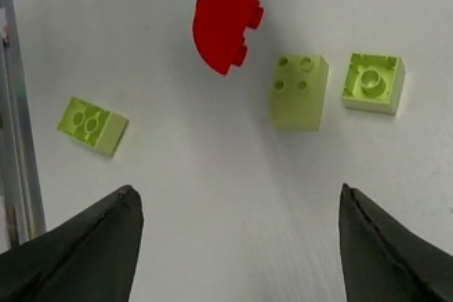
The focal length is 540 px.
Q: The green brick near (x=300, y=75) sits toward which compass direction, east or west, if this photo was taken with the camera level and looking south? Answer in JSON.
A: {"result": "west"}
Q: With x set to the green brick near (x=300, y=75)'s center column, would img[:, :x] contain the red lego near (x=227, y=10)'s center? Answer in JSON.
A: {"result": "yes"}
Q: Suppose we store range-from-camera for the red lego near (x=227, y=10) and the green brick near (x=300, y=75). Which gets the minimum of the two ranges, the red lego near (x=227, y=10) or the green brick near (x=300, y=75)? Answer in JSON.
A: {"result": "the red lego"}
